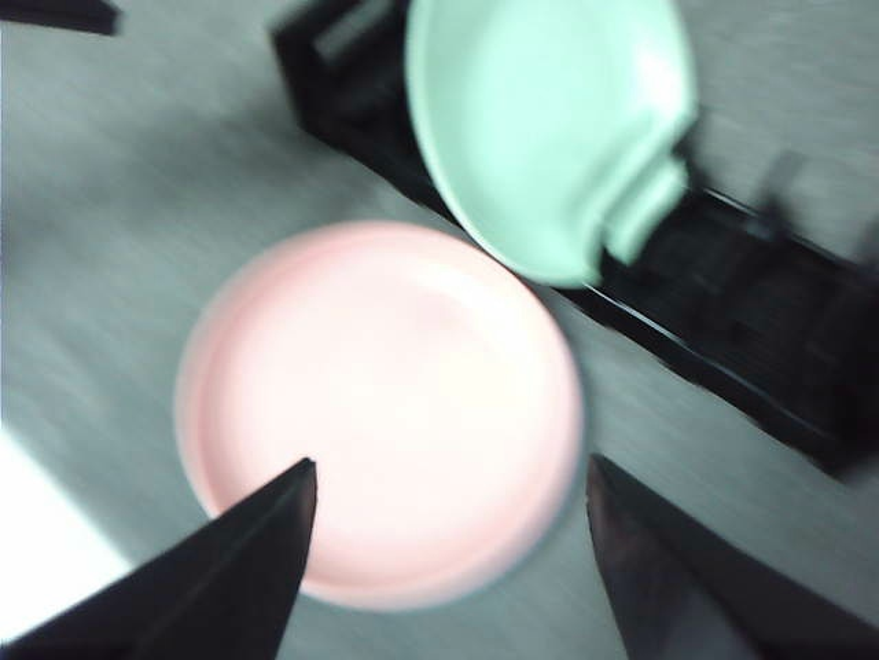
Q1. Horizontal alignment with the pink plate at pixel (385, 413) requires moving which way, left or right?
A1. Left

Q2. Is the green plate at pixel (551, 125) less than 10 cm from where the fingers end? Write 1 for yes and 0 for no.
A2. 0

